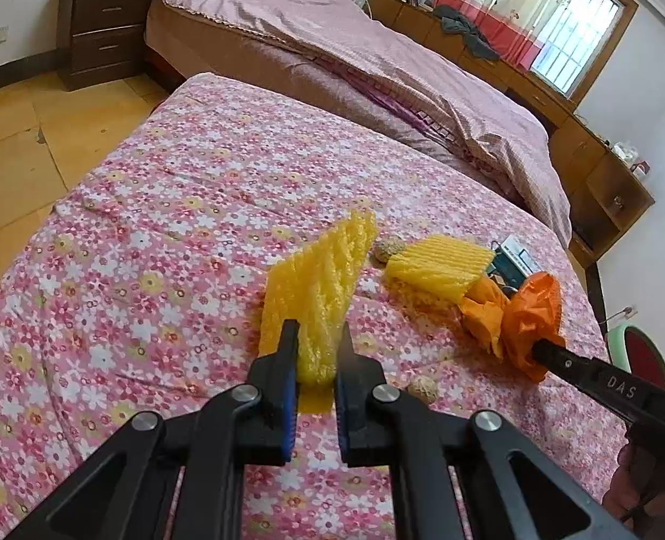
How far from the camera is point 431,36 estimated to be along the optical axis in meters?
2.430

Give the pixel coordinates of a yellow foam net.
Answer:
(318, 287)

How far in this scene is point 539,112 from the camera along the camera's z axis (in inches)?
89.78

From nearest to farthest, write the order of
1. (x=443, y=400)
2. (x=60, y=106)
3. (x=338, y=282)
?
(x=338, y=282) → (x=443, y=400) → (x=60, y=106)

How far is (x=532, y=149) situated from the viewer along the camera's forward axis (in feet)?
2.408

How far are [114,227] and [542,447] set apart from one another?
1.066 feet

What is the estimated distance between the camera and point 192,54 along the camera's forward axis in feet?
3.204

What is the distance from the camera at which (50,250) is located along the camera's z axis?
5.22 inches

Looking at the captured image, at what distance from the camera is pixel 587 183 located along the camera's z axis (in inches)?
78.32

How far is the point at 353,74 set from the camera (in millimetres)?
803

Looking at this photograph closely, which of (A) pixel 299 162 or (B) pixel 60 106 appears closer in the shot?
(A) pixel 299 162

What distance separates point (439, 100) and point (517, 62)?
2628mm

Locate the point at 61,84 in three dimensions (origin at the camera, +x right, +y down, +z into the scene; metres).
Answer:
(-1.277, -0.845, 0.968)

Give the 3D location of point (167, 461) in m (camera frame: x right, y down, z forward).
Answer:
(-0.036, 0.044, 0.059)

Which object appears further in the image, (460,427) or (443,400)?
(443,400)

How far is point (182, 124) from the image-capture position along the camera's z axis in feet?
0.803

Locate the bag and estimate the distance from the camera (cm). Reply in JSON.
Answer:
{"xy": [523, 313], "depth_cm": 19.5}

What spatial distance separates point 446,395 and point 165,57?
4.947ft

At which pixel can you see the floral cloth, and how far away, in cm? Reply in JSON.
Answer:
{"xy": [136, 266], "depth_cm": 15.3}

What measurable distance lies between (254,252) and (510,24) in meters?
3.507

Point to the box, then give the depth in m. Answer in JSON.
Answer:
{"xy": [511, 258], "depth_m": 0.281}
